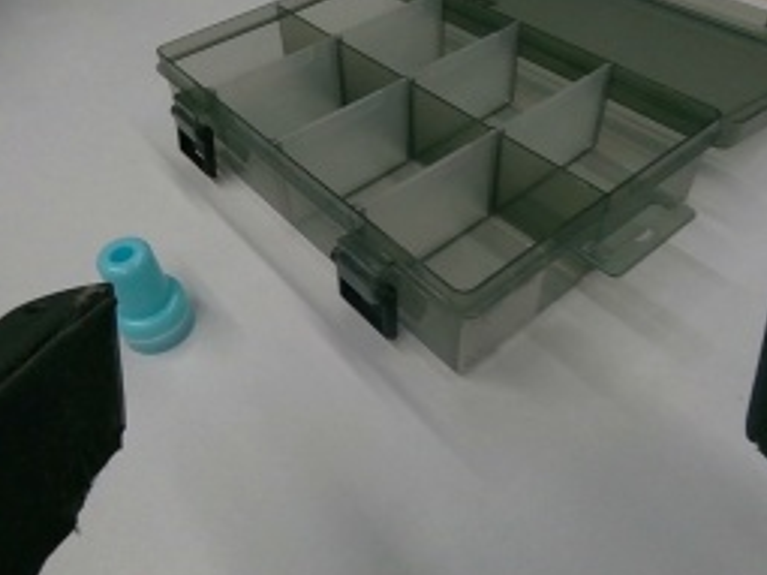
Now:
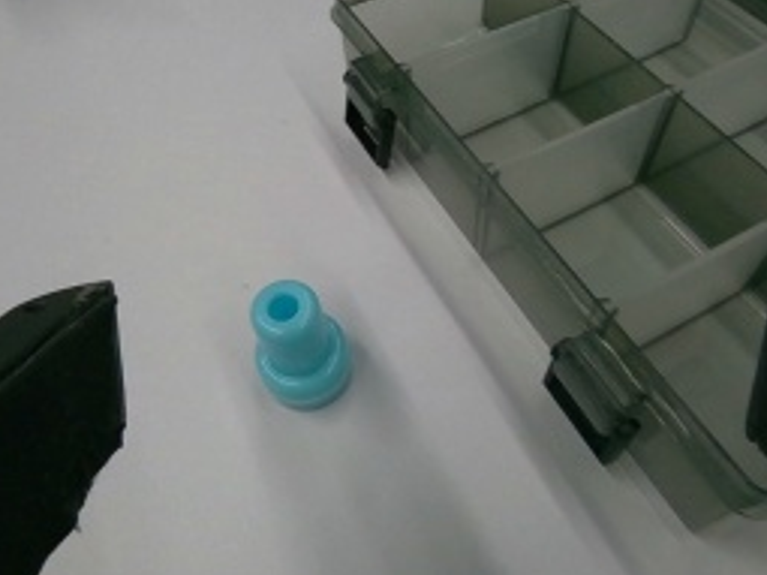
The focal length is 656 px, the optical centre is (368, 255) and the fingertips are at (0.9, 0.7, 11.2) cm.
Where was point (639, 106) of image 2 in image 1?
[383, 91]
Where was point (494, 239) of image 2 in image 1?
[297, 204]
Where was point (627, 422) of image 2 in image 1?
[384, 286]
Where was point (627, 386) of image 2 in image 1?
[378, 259]
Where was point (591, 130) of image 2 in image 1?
[348, 110]
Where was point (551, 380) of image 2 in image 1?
[343, 288]
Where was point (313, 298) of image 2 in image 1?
[147, 248]
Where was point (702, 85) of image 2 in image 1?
[430, 74]
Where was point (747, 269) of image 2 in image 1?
[482, 195]
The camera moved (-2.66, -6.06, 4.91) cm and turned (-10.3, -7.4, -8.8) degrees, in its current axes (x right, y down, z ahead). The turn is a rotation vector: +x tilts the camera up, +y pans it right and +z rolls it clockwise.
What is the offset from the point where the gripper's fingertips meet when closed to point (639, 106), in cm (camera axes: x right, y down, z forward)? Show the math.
Same point in image 1: (383, 91)
Lens distortion: small
Corrected for the turn = (383, 91) rotated by (10.3, 7.4, 8.8) degrees = (509, -33)
Parallax in y = -33 - 106 = -139 px
Pixels from centre = -33 - 255 = -288 px
Depth = (focal length · move down - pixels from centre · move ahead) / parallax = (656 · (-6.06) - (-288) · 4.91) / (-139) = (-3975.36 - (-1414.08)) / (-139) = -2561.28 / (-139) = 18.4 cm
Right of the camera = (x - centre x) · depth / focal length = (639 - 368) · 18.4 / 656 = 7.6 cm
Down from the camera = (y - centre y) · depth / focal length = (106 - 255) · 18.4 / 656 = -4.2 cm
From the fingertips = (right, down, depth) - fingertips = (7.6, -4.2, 18.4) - (0.9, 0.7, 11.2) = (6.7, -4.9, 7.2) cm
Between the fingers? no
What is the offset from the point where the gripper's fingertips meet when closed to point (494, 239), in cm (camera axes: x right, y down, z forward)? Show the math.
Same point in image 1: (297, 204)
Lens distortion: small
Corrected for the turn = (297, 204) rotated by (10.3, 7.4, 8.8) degrees = (399, 79)
Parallax in y = 79 - 239 = -160 px
Pixels from centre = 79 - 255 = -176 px
Depth = (focal length · move down - pixels from centre · move ahead) / parallax = (656 · (-6.06) - (-176) · 4.91) / (-160) = (-3975.36 - (-864.16)) / (-160) = -3111.2 / (-160) = 19.4 cm
Right of the camera = (x - centre x) · depth / focal length = (494 - 368) · 19.4 / 656 = 3.7 cm
Down from the camera = (y - centre y) · depth / focal length = (239 - 255) · 19.4 / 656 = -0.5 cm
From the fingertips = (right, down, depth) - fingertips = (3.7, -0.5, 19.4) - (0.9, 0.7, 11.2) = (2.8, -1.2, 8.2) cm
Between the fingers? no
